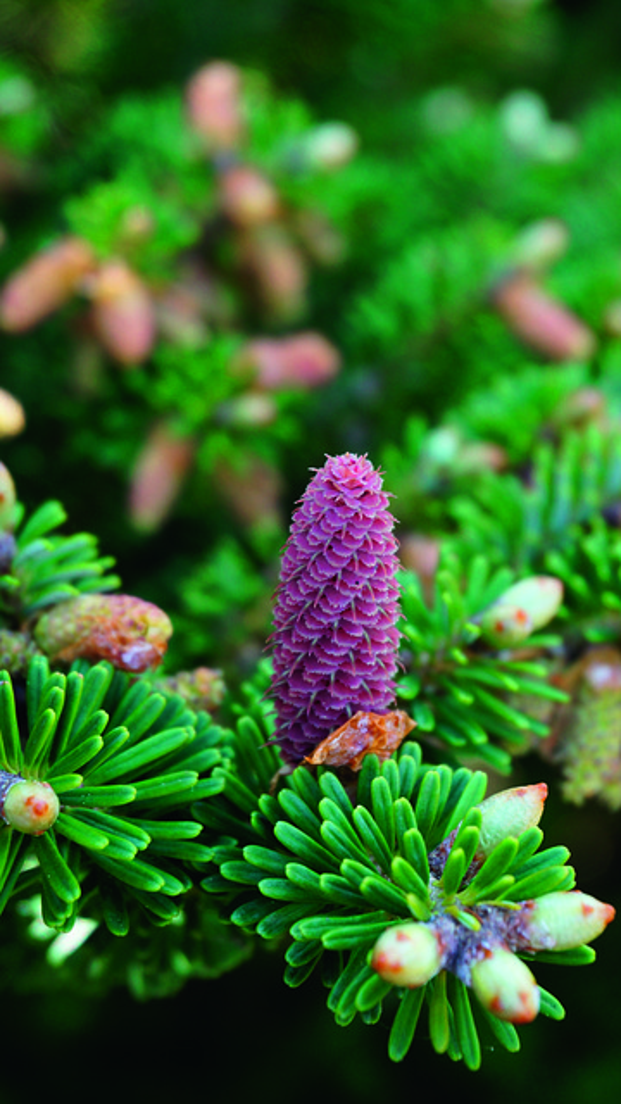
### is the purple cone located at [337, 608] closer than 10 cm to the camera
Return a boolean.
False

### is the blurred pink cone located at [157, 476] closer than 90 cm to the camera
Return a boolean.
True

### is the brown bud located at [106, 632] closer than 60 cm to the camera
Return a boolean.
True

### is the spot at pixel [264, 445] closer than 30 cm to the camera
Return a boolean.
False

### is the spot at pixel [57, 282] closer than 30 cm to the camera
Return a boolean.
False

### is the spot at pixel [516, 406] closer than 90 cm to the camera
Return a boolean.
True

